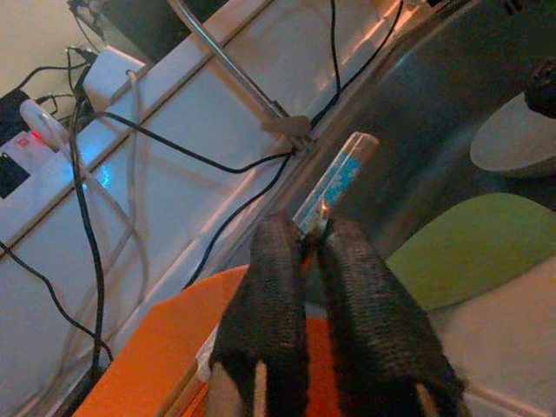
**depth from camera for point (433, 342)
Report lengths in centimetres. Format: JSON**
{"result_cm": 6.1}

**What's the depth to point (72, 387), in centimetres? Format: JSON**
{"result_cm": 41.9}

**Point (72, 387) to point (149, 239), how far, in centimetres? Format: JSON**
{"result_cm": 19.4}

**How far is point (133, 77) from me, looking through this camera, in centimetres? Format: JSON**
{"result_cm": 43.5}

